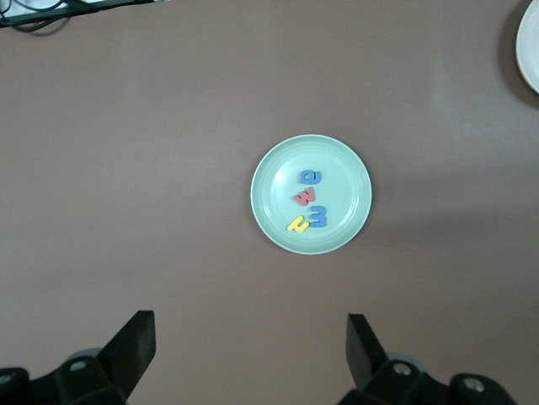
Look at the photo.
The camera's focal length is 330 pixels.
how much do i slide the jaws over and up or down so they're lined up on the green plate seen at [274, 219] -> 0.013 m right and 0.003 m up
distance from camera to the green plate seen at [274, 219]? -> 0.569 m
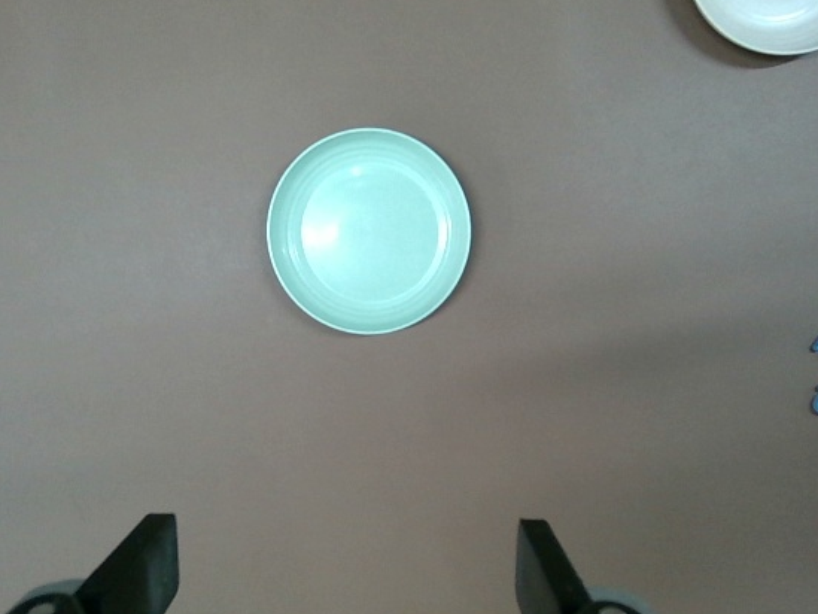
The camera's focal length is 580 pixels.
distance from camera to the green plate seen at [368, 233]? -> 0.584 m
